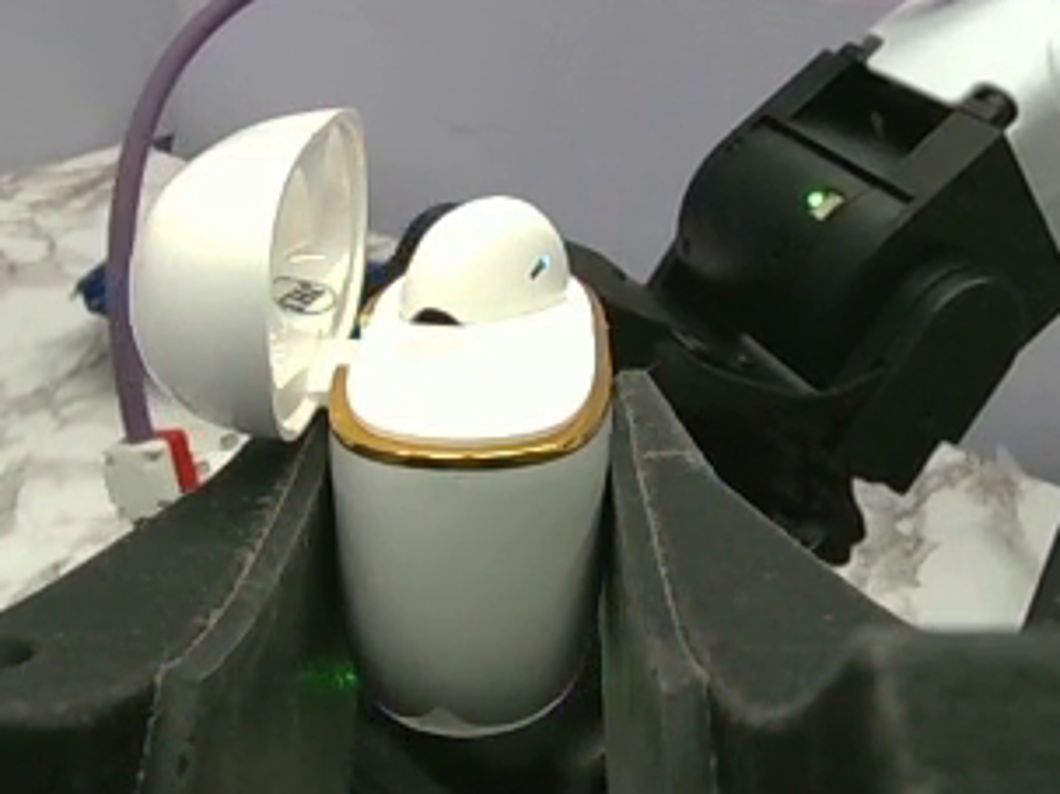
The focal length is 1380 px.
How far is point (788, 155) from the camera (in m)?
0.325
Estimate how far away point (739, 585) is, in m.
0.087
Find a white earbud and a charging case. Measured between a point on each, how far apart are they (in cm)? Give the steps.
White earbud: at (491, 257), depth ≈ 12.8 cm
Charging case: at (470, 431), depth ≈ 10.5 cm
Offset across the image ≈ 1.3 cm
Depth offset = 12.8 - 10.5 = 2.3 cm
Total distance = sqrt(offset across the image^2 + depth offset^2) = sqrt(1.3^2 + 2.3^2) = 2.6 cm
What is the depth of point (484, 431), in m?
0.105
